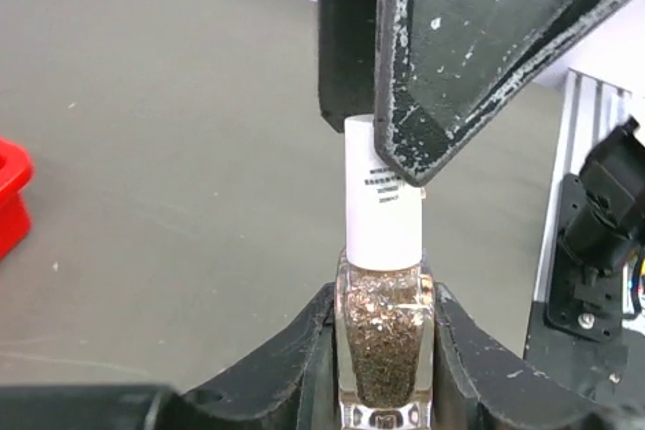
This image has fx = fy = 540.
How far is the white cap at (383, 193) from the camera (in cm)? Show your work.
Physical size ≈ 1.5 cm
Opposite edges: (345, 193), (423, 193)
Size in pixels = 423 - 345 = 78 px
Depth = focal length * physical size / size in pixels = 540 * 1.5 / 78 = 10.4 cm
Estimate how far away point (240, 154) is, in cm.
52.2
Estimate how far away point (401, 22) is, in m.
0.087
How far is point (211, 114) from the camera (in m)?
0.547
